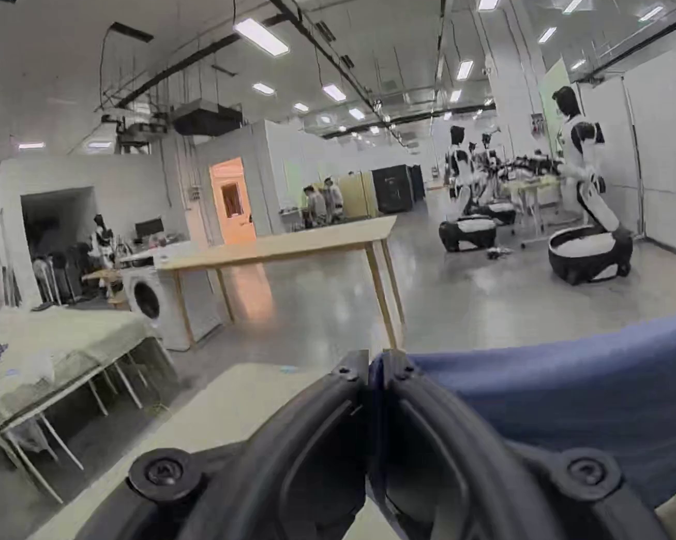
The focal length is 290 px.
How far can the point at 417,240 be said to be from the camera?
4.643 m

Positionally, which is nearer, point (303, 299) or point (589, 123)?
point (589, 123)

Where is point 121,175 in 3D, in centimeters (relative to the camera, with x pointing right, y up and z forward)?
(-540.3, 204.7, 576.0)

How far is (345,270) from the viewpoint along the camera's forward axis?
402.3 centimetres

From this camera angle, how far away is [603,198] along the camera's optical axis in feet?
8.467

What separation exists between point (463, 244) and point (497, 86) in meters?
3.624

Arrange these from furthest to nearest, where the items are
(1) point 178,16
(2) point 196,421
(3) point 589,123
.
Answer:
(1) point 178,16, (3) point 589,123, (2) point 196,421

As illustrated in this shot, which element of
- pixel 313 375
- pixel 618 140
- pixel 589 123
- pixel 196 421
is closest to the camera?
pixel 196 421

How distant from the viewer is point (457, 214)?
3.377 m

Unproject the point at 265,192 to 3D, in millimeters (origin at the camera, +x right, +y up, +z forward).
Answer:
(-1794, 1829, 6833)

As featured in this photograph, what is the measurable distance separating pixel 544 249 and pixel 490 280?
0.934 m

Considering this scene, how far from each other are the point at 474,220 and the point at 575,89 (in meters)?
2.381

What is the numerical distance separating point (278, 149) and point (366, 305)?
553.7cm

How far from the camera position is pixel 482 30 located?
12.735 ft

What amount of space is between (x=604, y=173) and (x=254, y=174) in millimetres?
6975

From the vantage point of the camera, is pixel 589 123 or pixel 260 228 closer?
pixel 589 123

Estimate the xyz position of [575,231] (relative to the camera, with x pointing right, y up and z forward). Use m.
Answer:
(1.962, 0.250, 1.886)

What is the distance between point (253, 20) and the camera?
272.1 cm

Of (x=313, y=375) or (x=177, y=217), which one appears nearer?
(x=313, y=375)

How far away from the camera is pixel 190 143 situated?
22.563 feet

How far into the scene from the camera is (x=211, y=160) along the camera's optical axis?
7.032 meters

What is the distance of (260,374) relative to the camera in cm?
99.5

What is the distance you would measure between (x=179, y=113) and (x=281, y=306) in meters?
5.130
